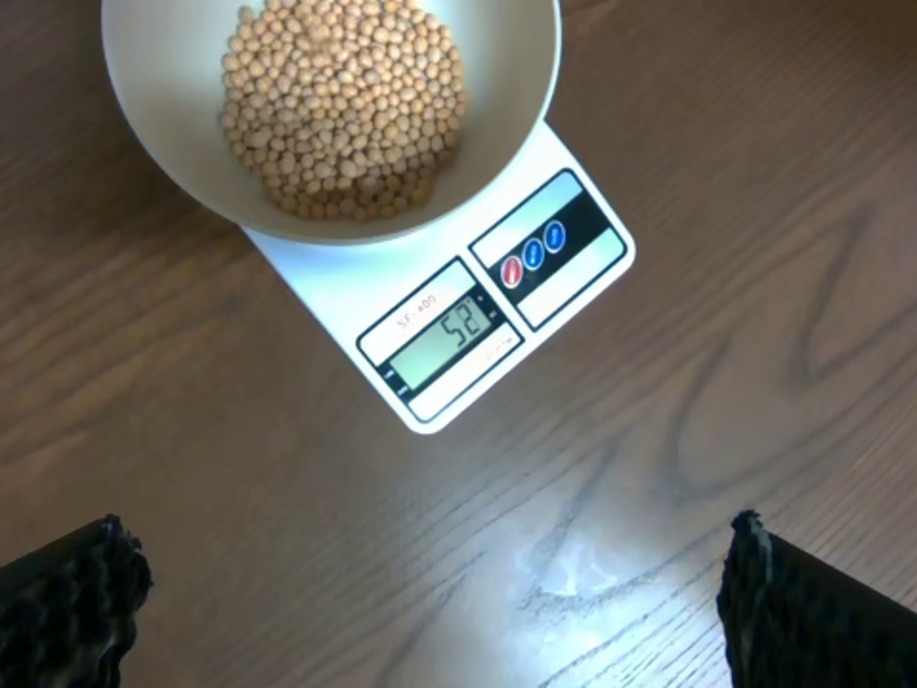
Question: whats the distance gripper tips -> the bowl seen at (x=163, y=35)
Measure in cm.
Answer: About 24.7 cm straight-line.

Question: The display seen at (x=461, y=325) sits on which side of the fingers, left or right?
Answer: From what I can see, right.

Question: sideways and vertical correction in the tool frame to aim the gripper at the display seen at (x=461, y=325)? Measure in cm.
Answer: It's 1.2 cm right and 5.6 cm down.

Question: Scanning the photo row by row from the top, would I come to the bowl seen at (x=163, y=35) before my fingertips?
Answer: Yes.

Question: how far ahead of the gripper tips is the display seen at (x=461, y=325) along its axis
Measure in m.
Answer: About 0.213 m, forward only.

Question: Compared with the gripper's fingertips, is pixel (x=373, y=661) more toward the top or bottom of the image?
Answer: Pixel (x=373, y=661) is closer to the bottom edge than the gripper's fingertips.

